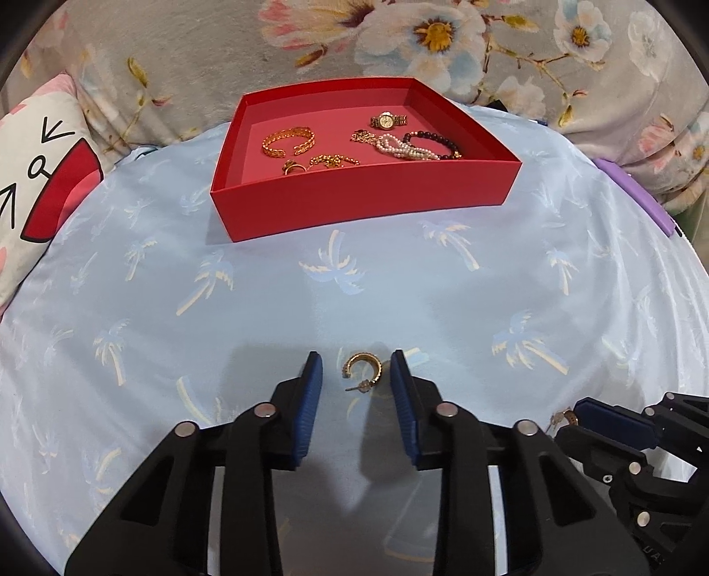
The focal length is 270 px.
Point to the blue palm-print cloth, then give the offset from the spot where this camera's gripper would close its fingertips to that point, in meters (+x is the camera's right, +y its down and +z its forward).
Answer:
[310,288], offset (-0.026, -0.034, 0.029)

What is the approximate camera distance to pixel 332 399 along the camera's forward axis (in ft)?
0.39

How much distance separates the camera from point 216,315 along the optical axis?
0.15 m

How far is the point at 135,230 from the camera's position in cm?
20.4

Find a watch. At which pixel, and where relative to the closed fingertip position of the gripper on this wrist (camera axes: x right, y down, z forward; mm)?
(388, 120), offset (41, -237, 153)

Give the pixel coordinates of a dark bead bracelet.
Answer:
(437, 144)

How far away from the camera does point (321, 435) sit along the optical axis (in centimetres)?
10.6

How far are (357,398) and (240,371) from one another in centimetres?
6.0

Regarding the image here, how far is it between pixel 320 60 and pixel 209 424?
1.522 ft

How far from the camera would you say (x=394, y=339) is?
139 mm

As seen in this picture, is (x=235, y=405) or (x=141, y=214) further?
(x=141, y=214)

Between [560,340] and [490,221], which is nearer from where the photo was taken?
[560,340]

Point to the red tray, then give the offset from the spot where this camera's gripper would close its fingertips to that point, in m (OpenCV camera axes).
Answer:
[364, 208], offset (0.007, -0.092, 0.063)

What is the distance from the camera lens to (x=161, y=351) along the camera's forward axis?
12.9 centimetres

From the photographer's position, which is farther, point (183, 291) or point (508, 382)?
point (183, 291)

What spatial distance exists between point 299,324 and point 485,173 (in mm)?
177

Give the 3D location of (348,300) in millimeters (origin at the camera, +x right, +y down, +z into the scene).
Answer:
(-3, 7, 155)

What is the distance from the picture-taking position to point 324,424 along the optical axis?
11.0 cm

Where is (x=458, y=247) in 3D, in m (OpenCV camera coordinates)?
(0.075, -0.028, 0.184)

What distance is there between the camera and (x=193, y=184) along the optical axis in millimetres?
244

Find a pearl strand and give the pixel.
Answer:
(406, 149)

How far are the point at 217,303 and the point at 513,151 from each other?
14.84 inches

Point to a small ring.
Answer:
[293, 165]
